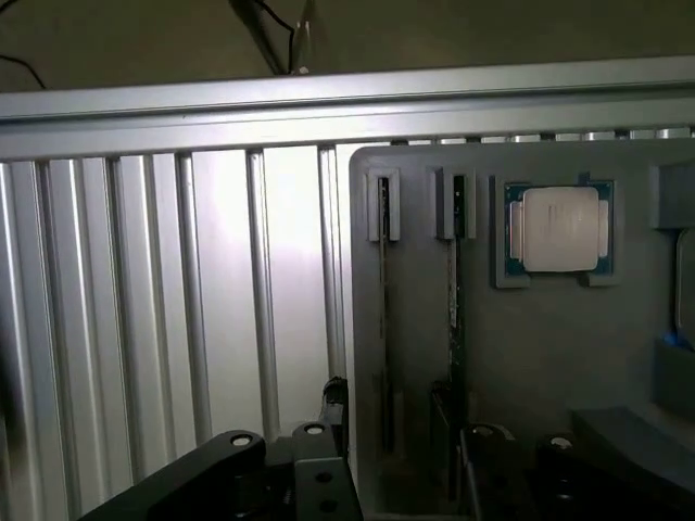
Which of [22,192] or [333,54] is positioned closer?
[22,192]

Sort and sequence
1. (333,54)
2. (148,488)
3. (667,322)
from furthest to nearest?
(333,54) → (667,322) → (148,488)

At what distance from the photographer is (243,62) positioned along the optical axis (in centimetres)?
104.8

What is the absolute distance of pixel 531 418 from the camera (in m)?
0.229

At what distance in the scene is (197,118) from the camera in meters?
0.232

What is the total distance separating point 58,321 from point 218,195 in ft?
0.386

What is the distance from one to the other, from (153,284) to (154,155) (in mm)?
71

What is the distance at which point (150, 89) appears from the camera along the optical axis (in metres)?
0.229

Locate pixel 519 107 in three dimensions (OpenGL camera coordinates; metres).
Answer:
(0.093, 0.085, -0.229)

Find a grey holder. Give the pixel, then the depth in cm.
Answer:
[543,357], 22.7 cm

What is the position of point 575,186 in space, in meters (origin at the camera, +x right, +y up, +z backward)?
(0.113, 0.039, -0.210)

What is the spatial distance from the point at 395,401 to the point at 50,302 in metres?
0.199

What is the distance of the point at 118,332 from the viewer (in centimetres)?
23.8

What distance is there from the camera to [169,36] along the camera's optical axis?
1048mm

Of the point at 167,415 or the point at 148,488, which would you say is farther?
the point at 167,415

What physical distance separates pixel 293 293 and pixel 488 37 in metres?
1.051

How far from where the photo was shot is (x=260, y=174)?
235 millimetres

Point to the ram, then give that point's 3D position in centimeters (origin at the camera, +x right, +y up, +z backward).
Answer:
(383, 316), at (1.9, -2.7, -22.3)

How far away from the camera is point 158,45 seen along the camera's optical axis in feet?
3.442
